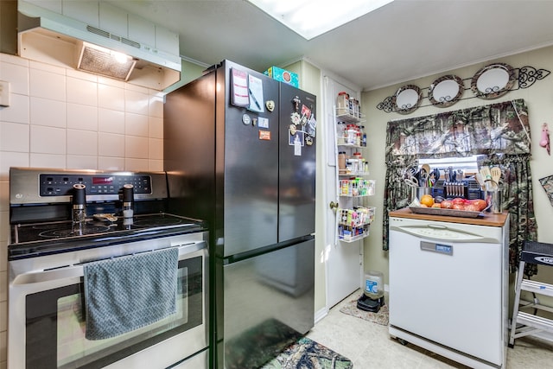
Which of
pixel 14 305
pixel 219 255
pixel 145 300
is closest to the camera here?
pixel 14 305

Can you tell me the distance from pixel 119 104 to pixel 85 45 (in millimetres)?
423

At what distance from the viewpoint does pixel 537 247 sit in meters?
1.82

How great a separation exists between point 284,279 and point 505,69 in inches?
98.2

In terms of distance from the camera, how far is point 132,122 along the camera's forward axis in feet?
5.84

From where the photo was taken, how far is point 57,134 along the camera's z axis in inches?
58.3

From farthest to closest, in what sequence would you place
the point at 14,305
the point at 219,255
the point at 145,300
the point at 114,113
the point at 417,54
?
1. the point at 417,54
2. the point at 114,113
3. the point at 219,255
4. the point at 145,300
5. the point at 14,305

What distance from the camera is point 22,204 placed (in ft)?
4.26

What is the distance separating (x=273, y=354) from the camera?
1700mm

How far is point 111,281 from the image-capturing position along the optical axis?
106cm

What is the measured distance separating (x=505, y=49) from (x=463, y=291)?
1.94 metres

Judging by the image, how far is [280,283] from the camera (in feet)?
5.64

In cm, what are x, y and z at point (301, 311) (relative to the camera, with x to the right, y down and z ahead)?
(19, 95, 190)

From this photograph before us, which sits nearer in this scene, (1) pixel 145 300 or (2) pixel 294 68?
(1) pixel 145 300

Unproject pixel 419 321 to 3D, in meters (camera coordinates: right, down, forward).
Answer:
(1.03, 0.99, 1.82)

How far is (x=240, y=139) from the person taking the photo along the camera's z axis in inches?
58.0

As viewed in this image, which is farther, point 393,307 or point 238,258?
point 393,307

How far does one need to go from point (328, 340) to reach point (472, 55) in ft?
8.61

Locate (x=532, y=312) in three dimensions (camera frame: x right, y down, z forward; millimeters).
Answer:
(2140, 1068, 2117)

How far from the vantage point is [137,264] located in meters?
1.14

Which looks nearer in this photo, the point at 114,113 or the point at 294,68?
the point at 114,113

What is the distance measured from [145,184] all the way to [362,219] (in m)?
1.88

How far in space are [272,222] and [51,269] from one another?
108cm
